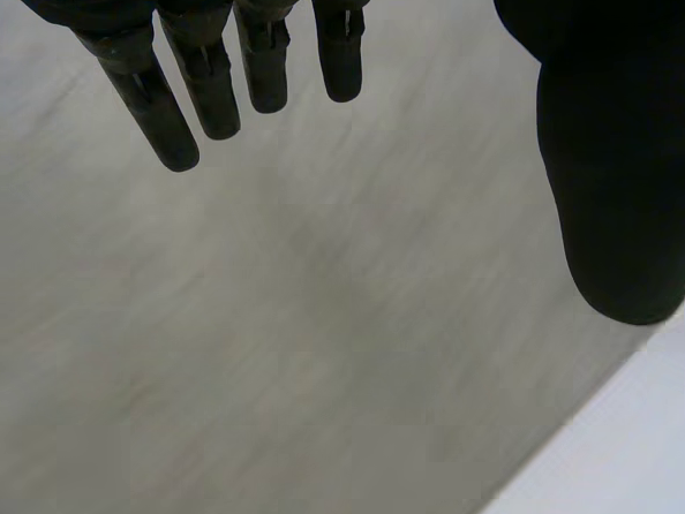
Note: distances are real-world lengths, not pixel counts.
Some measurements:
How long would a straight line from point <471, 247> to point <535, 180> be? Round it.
8 inches
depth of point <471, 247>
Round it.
28 inches
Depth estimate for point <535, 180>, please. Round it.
31 inches
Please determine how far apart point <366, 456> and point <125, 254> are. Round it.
16 inches
